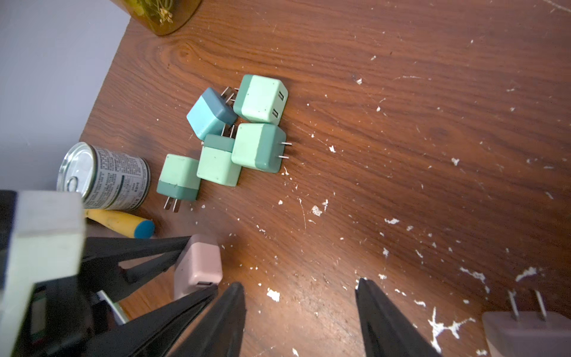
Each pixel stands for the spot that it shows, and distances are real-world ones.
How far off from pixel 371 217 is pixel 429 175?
0.057 meters

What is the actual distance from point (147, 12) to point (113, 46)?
0.574ft

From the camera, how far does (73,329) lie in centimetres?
11.5

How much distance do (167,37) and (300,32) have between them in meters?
0.266

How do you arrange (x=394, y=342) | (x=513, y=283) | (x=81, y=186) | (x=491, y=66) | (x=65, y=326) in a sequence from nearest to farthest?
(x=394, y=342) → (x=65, y=326) → (x=513, y=283) → (x=491, y=66) → (x=81, y=186)

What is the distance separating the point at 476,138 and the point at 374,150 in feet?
0.250

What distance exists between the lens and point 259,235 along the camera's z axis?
213 mm

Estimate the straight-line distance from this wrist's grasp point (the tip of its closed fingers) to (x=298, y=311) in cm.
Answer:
10.7

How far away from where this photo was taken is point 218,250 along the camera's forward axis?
0.649 feet

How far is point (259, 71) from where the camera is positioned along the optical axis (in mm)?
262

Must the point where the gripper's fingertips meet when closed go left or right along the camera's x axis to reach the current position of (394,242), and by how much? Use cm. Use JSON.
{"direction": "right", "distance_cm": 8.2}

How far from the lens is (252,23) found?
0.935 ft

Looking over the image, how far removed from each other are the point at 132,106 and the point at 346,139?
0.383 metres

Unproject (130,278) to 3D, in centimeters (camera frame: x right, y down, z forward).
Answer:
(-15.0, 8.5, 18.3)

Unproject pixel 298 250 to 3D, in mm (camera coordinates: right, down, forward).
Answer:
(4, 64, 194)

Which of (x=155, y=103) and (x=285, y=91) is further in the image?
(x=155, y=103)

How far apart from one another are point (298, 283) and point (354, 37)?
24.7 centimetres

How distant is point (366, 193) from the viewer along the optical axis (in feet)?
0.599

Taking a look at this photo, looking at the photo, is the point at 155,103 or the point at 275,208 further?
the point at 155,103

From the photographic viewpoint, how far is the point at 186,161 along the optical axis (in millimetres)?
237

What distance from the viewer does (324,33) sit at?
0.776 ft

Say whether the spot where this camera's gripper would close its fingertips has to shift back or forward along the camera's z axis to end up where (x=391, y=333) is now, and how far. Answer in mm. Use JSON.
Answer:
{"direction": "back", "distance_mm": 33}

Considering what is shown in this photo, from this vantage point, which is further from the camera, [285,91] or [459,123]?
[285,91]

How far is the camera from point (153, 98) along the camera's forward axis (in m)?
0.337

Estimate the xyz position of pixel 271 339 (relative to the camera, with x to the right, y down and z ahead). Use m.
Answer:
(-0.021, 0.139, 0.186)

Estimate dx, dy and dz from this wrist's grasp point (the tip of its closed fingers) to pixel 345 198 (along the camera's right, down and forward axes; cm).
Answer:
(4.7, -3.4, 9.3)

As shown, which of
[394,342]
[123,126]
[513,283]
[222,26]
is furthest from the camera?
[123,126]
